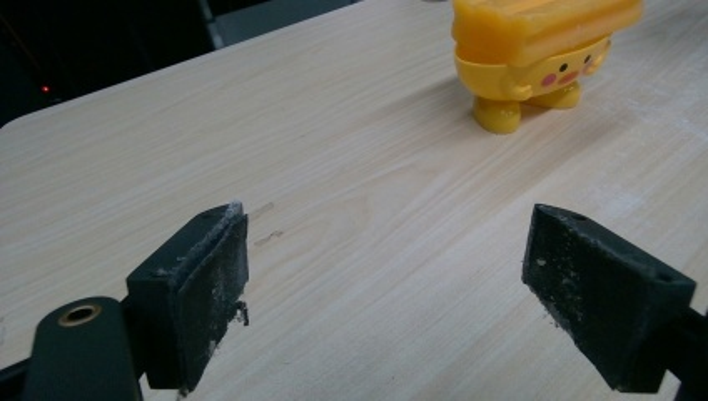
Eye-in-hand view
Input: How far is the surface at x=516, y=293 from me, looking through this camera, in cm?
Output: 18.5 centimeters
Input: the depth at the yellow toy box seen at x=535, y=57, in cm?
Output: 22.7 centimeters
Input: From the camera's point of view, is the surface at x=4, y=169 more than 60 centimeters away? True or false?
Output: false
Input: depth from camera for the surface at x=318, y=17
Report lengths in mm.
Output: 505 millimeters
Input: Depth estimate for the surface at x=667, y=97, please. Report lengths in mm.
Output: 288 millimeters
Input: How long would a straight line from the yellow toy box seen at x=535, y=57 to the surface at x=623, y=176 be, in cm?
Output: 9.6 centimeters
